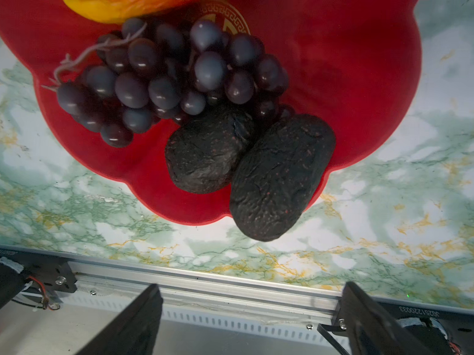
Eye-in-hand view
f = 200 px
Before grasping the blackish avocado at (280, 170), what lateral and vertical alignment move is needed?
A: right by 1.9 centimeters; down by 3.8 centimeters
B: right by 1.9 centimeters; up by 3.8 centimeters

B

How far is it, along the gripper's heading, from the fingertips to the blackish avocado at (280, 170)?
A: 9.2 centimeters
B: 4.7 centimeters

B

